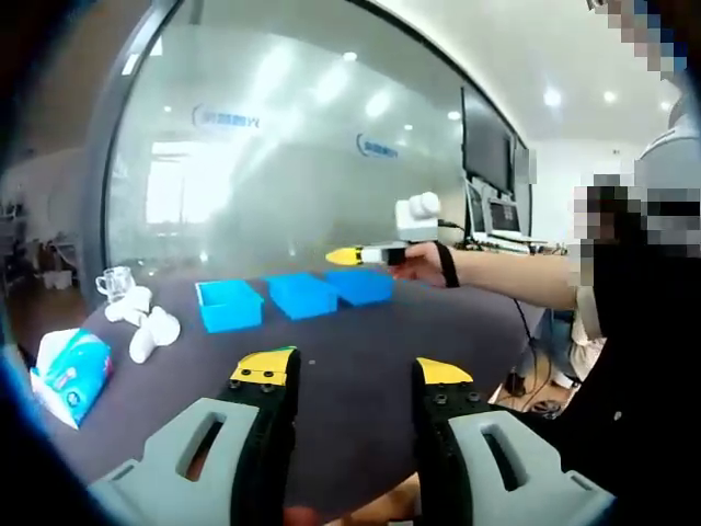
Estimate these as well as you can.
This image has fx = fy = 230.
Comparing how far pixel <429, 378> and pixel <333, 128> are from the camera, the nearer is pixel <429, 378>.
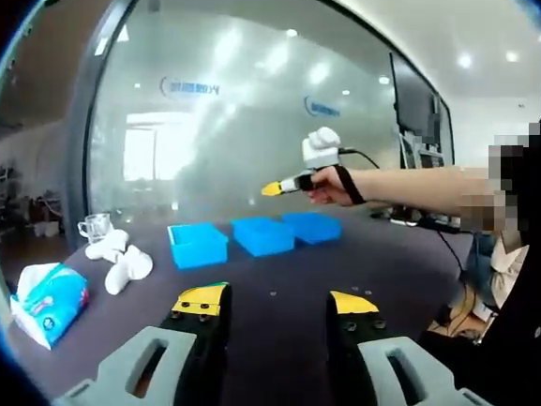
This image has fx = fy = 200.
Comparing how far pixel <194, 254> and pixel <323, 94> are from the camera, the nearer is pixel <194, 254>.
